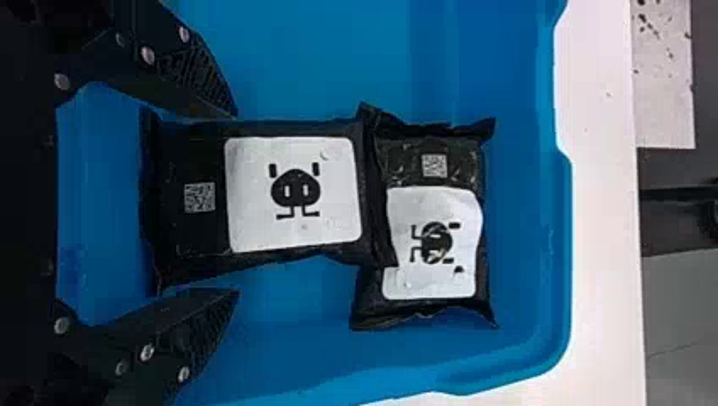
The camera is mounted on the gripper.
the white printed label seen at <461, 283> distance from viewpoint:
22cm
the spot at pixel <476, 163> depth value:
23cm
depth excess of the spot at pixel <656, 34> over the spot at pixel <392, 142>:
132cm
